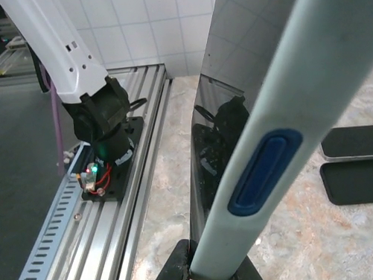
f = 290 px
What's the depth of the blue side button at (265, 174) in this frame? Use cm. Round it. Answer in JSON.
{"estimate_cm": 4}
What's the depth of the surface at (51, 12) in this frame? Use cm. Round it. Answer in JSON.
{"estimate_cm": 37}
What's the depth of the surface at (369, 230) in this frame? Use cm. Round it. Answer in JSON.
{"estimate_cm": 36}
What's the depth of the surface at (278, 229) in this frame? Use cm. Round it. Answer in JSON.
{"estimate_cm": 38}
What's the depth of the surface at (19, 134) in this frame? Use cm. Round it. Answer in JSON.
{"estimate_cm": 65}
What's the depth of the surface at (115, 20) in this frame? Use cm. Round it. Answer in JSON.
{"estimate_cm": 69}
